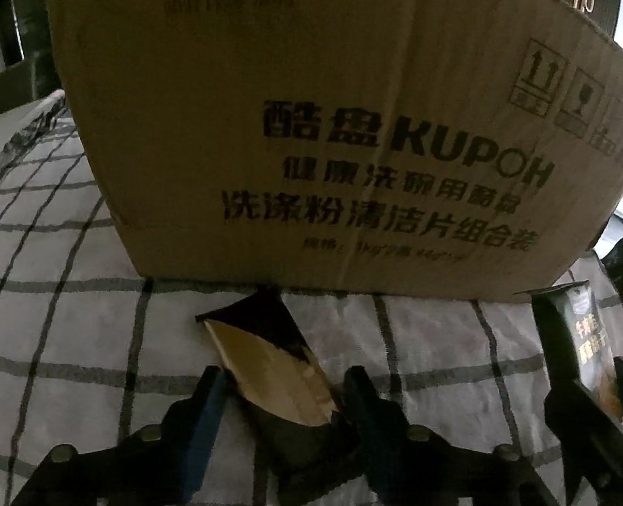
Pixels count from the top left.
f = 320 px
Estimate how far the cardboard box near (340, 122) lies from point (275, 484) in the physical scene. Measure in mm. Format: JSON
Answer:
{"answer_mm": 121}
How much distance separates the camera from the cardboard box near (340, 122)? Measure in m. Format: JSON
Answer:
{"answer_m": 0.085}
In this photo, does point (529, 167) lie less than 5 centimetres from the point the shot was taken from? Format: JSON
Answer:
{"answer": false}
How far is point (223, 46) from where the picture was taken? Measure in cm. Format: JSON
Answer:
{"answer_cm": 6.7}
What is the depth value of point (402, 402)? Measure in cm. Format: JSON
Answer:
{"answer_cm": 11.8}
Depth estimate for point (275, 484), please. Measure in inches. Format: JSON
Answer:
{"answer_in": 3.6}
